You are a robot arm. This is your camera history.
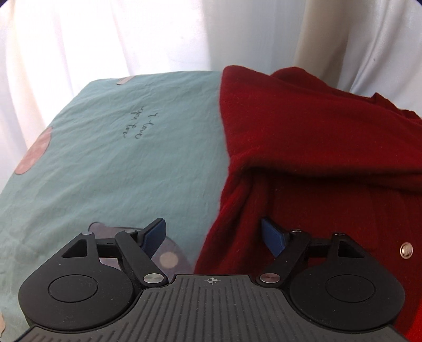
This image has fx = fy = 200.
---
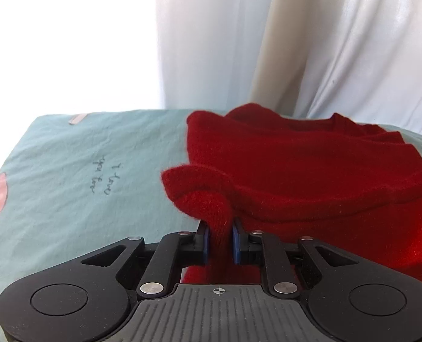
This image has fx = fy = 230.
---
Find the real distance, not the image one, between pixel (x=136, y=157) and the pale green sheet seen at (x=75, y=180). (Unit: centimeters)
10.7 cm
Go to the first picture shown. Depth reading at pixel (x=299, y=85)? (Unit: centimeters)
26.7 cm
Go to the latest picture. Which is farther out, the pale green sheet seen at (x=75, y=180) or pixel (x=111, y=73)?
Pixel (x=111, y=73)
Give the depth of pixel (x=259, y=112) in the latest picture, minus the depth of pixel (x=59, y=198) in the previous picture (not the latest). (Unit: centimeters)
18.7 cm
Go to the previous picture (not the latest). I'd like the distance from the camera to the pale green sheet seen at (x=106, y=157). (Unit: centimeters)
23.7 cm
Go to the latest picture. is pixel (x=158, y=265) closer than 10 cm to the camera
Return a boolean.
True
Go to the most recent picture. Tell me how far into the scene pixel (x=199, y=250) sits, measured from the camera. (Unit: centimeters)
9.6 cm
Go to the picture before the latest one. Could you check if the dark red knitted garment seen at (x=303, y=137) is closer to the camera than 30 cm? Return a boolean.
True
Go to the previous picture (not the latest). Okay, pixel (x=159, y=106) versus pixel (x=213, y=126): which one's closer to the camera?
Pixel (x=213, y=126)
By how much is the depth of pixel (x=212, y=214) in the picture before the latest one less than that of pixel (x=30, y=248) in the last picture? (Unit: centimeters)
4.7 cm
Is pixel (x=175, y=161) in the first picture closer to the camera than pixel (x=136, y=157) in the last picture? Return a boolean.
True
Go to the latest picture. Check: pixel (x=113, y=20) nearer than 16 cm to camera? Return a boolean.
False
